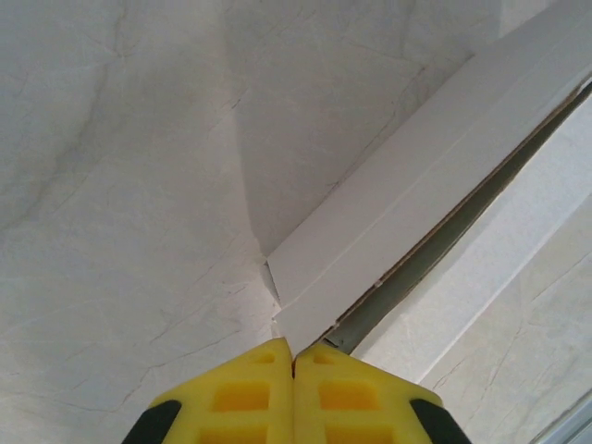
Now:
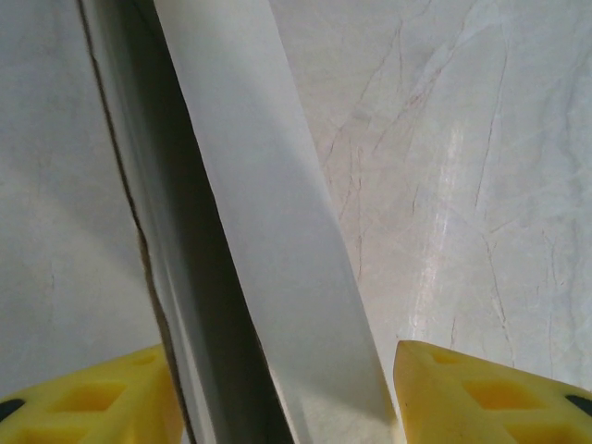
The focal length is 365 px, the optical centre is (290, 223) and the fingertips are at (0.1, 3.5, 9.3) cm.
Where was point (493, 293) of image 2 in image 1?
[497, 362]
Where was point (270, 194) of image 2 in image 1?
out of view
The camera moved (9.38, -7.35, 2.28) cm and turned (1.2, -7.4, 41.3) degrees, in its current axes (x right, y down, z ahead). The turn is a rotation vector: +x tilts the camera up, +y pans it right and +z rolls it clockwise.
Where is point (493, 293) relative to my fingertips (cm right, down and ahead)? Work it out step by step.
In image 1: (497, 362)
Lens distortion: small
Corrected for the turn = (497, 362) rotated by (-1.2, 7.4, -41.3) degrees = (611, 177)
Shift in x = 611 - 493 = 118 px
Pixels from centre = 611 - 290 = 321 px
Depth = (focal length * move right - pixels from centre * move ahead) / shift = (365 * 9.38 - 321 * 2.28) / 118 = (3423.7 - 731.88) / 118 = 2691.82 / 118 = 22.8 cm
Right of the camera ≈ 12.8 cm
Down from the camera ≈ 4.5 cm
Offset = (right, down, depth) - fingertips = (12.8, 4.5, 22.8) - (0.1, 3.5, 9.3) = (12.7, 1.0, 13.5) cm
Between the fingers? no
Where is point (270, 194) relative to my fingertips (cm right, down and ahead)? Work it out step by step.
In image 1: out of view, so can't triangulate
Estimated depth ≈ 8.4 cm
Right of the camera = (x - centre x) * depth / focal length = (270 - 290) * 8.4 / 365 = -0.5 cm
Down from the camera = (y - centre y) * depth / focal length = (194 - 223) * 8.4 / 365 = -0.7 cm
Offset = (right, down, depth) - fingertips = (-0.5, -0.7, 8.4) - (0.1, 3.5, 9.3) = (-0.6, -4.2, -0.9) cm
Between the fingers? no
